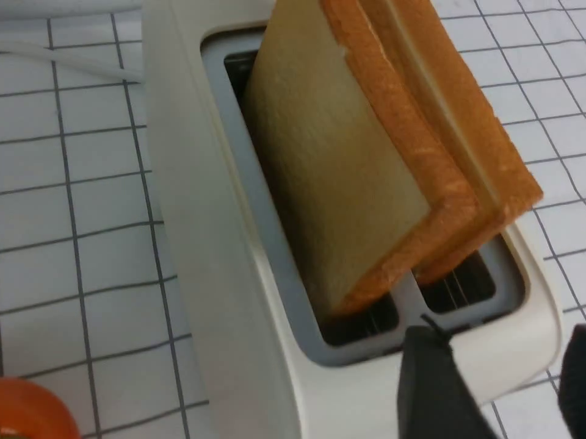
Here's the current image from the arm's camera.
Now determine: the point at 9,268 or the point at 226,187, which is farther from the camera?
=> The point at 9,268
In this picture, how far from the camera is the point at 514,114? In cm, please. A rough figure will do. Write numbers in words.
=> Forty-five centimetres
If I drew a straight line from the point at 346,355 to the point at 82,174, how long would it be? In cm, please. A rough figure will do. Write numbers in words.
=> Twenty-six centimetres
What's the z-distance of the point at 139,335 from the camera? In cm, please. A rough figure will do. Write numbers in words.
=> Thirty-two centimetres
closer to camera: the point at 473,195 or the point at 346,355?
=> The point at 473,195
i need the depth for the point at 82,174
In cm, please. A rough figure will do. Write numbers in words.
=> Thirty-six centimetres
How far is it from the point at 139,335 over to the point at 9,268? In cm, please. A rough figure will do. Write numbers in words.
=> Nine centimetres
